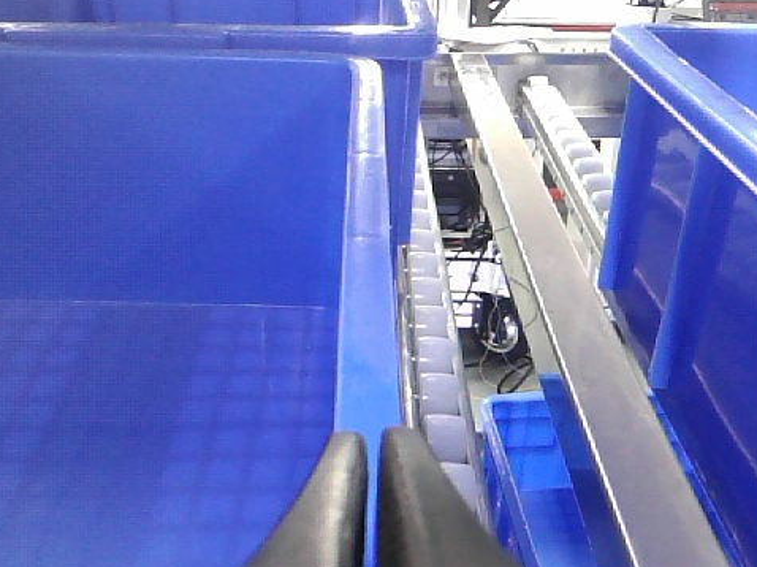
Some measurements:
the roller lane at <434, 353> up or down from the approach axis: down
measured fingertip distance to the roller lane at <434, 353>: 14.3 inches
